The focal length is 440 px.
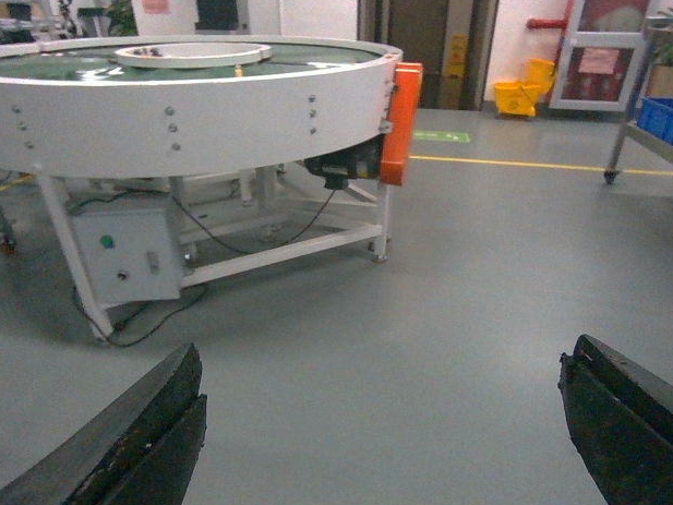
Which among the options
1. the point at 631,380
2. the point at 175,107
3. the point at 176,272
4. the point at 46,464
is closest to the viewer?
the point at 46,464

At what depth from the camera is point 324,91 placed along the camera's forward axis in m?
1.26

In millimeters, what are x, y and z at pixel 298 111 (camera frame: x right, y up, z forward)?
(-105, 392, 1238)

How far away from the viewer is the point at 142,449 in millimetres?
77

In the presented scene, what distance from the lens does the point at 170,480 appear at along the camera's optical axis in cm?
8.6

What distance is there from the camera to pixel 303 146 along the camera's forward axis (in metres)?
1.30

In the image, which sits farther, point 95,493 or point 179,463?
point 179,463

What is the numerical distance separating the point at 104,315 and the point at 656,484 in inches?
63.45

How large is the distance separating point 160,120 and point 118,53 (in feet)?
2.37

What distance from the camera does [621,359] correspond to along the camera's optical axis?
3.69 inches

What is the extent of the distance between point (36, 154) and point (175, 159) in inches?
13.37

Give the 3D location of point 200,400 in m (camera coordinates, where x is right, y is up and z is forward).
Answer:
(-0.032, -0.035, 0.104)

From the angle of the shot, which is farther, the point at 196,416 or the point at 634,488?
the point at 196,416

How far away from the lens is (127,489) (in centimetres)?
7.3

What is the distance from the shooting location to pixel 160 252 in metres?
1.37

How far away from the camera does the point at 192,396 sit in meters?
0.10

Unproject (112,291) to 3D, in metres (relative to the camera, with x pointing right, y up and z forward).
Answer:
(-0.708, -0.125, 1.415)

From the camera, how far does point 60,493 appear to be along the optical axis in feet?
0.21

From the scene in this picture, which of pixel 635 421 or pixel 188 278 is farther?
pixel 188 278

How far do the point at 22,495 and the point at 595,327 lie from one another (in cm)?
181.2

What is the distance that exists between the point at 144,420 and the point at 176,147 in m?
1.16

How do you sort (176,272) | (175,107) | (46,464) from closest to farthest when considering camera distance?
(46,464), (175,107), (176,272)

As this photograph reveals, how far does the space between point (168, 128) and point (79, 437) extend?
1.15 m
